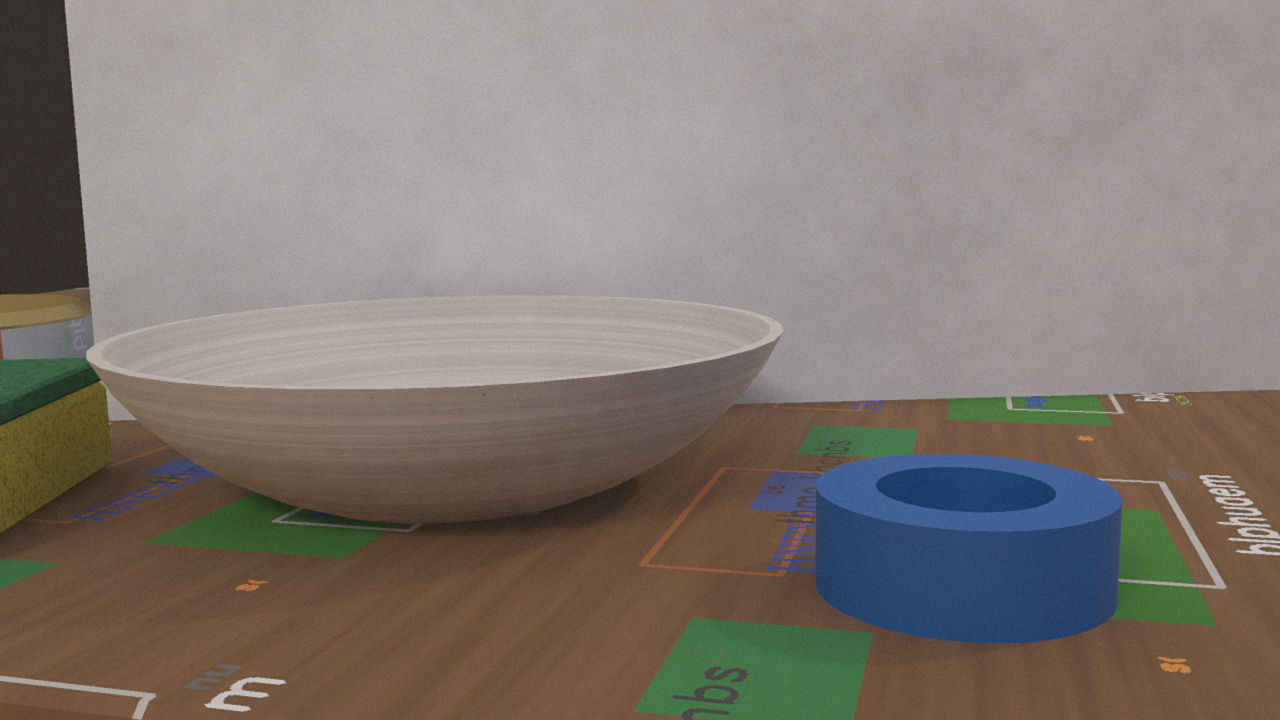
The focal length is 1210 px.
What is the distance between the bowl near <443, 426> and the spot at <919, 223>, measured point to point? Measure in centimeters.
22.1 centimeters

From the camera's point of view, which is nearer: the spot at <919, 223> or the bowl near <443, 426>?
the bowl near <443, 426>

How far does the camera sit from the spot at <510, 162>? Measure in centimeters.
38.7 centimeters

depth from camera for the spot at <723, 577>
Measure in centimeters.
23.2 centimeters

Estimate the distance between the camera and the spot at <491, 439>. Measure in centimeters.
23.2 centimeters

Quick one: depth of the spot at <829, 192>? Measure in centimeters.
39.4 centimeters

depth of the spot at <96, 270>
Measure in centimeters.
38.5 centimeters

